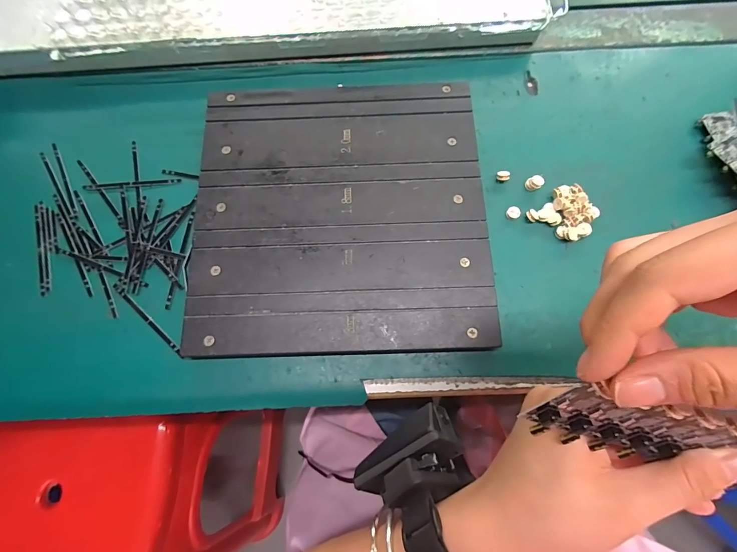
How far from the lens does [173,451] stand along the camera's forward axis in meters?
0.491

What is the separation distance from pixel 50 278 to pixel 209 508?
801 millimetres

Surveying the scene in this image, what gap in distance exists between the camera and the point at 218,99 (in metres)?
0.307

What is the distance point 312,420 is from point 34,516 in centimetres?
37.9

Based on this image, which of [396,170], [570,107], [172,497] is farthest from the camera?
[172,497]

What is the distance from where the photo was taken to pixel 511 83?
32.2 centimetres

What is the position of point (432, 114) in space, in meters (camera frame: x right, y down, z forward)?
(0.054, -0.138, 0.298)

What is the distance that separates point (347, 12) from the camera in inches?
12.31

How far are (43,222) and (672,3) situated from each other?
60.4 cm

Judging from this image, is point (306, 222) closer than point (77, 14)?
Yes

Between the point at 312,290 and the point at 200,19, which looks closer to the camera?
the point at 312,290

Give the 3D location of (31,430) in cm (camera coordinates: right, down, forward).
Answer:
(-44.2, 20.3, 45.9)

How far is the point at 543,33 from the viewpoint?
0.332 metres

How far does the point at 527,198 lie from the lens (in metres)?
0.293

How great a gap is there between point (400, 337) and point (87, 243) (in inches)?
10.46

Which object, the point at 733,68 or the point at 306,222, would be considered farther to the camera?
the point at 733,68

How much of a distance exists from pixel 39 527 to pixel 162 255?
1.531 feet

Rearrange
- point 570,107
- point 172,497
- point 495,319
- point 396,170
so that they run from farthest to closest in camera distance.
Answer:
point 172,497 → point 570,107 → point 396,170 → point 495,319

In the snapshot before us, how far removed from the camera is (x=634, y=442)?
15.4 centimetres

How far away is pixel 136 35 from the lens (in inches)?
12.08

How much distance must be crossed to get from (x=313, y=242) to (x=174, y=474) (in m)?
0.436

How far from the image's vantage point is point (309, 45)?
11.87 inches

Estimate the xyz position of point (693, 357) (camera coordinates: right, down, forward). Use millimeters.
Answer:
(102, 26, 110)
